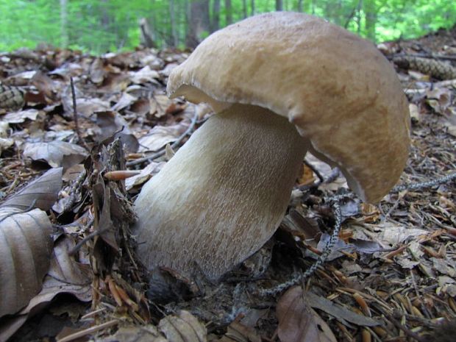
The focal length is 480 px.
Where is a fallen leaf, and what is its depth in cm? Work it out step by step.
Position in the image: (338, 311)
Edges: (304, 295), (379, 324)
Size in the image = √((379 - 304)² + (324 - 295)²) = 80 px
Physical size ≈ 4.3 cm
Depth = focal length · physical size / size in the image = 480 · 4.3 / 80 = 25.8 cm
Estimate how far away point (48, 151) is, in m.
0.338
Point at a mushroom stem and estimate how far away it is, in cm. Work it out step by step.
Position in the image: (220, 193)
Edges: (151, 268), (286, 119)
Size in the image = √((286 - 151)² + (268 - 119)²) = 201 px
Physical size ≈ 10.6 cm
Depth = focal length · physical size / size in the image = 480 · 10.6 / 201 = 25.3 cm
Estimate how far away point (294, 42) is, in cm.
21.0
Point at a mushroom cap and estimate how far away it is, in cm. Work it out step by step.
Position in the image: (308, 91)
Edges: (207, 38), (407, 142)
Size in the image = √((407 - 207)² + (142 - 38)²) = 225 px
Physical size ≈ 9.9 cm
Depth = focal length · physical size / size in the image = 480 · 9.9 / 225 = 21.1 cm
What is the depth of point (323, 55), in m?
0.207
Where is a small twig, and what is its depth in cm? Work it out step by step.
Position in the image: (76, 118)
Edges: (70, 77), (87, 151)
Size in the image = √((87 - 70)² + (151 - 77)²) = 76 px
Physical size ≈ 5.0 cm
Depth = focal length · physical size / size in the image = 480 · 5.0 / 76 = 31.6 cm
